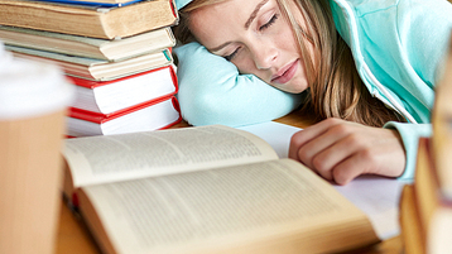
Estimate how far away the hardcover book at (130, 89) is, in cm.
71.0
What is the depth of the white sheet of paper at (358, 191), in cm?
54.1
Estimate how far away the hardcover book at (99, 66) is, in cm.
68.9
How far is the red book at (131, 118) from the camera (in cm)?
72.4
